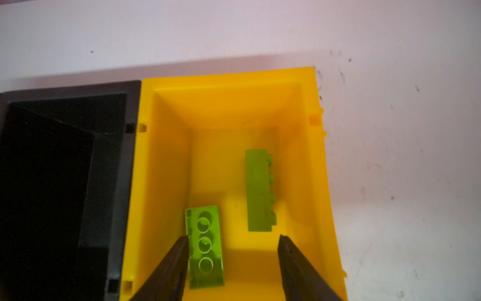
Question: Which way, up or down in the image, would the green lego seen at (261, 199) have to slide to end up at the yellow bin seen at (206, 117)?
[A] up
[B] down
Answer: [A] up

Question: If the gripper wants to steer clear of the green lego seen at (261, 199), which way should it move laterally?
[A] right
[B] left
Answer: [B] left

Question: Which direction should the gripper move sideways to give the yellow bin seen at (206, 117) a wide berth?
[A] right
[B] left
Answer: [A] right

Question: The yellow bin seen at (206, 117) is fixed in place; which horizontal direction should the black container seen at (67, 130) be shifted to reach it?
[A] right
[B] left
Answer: [A] right

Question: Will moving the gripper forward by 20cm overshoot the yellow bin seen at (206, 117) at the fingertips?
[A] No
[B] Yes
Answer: [B] Yes

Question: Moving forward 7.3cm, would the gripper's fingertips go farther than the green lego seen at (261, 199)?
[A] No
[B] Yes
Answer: [B] Yes

